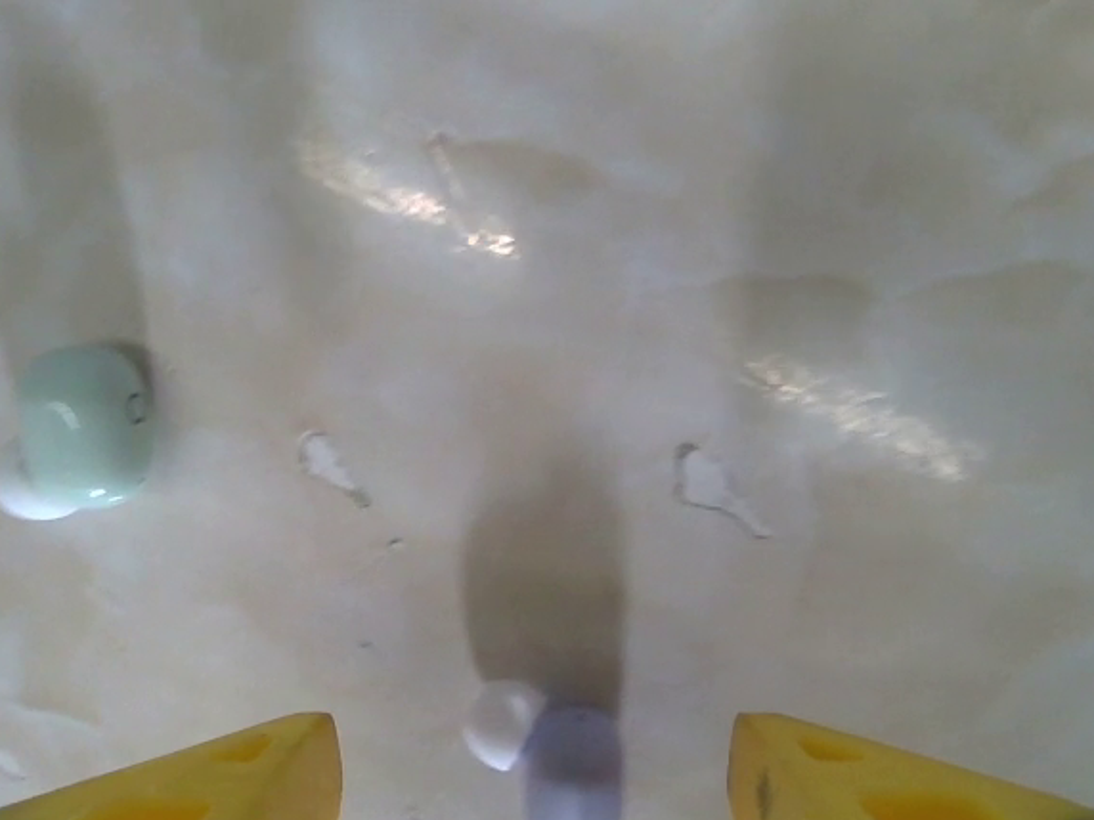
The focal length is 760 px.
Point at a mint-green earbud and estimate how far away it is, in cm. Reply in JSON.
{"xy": [87, 425], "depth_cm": 9.3}
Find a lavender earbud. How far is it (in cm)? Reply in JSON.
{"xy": [572, 780], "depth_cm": 10.3}
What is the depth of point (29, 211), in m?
0.100
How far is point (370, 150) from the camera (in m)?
0.093
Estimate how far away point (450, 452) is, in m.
0.102
